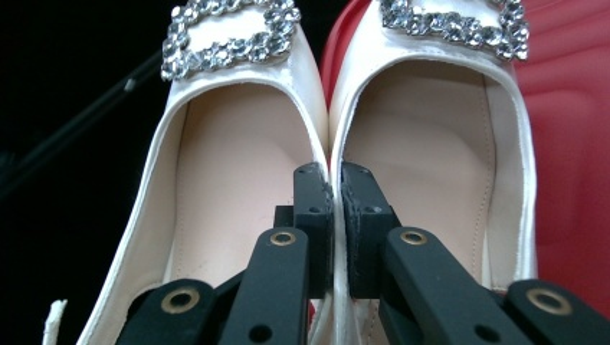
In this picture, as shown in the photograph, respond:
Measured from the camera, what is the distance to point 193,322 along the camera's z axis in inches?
1.94

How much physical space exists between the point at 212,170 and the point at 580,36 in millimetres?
276

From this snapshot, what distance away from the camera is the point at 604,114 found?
0.202 meters

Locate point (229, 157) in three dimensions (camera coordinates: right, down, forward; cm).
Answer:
(-4.1, -0.8, 17.1)

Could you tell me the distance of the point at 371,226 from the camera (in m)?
0.076

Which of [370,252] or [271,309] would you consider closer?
[271,309]

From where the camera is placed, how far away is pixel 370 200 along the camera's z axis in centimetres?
8.2

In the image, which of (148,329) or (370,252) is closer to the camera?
(148,329)

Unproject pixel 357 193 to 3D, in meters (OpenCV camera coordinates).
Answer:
(0.015, 0.006, 0.086)

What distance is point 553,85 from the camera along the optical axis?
229 millimetres

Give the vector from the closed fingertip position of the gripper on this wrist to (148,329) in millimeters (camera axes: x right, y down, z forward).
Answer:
(-33, 18, -63)

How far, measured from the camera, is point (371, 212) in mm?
78

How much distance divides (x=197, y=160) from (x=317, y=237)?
0.113m

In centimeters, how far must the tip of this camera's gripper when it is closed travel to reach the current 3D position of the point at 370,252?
3.8

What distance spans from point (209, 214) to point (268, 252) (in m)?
0.117

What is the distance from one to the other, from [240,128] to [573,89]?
0.232 meters

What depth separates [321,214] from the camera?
3.06 inches

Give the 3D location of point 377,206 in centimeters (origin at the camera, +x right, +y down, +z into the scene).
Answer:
(1.8, 0.9, 7.9)

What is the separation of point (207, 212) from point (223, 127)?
0.156 feet

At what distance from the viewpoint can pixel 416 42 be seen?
0.379 ft

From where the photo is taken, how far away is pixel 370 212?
78mm
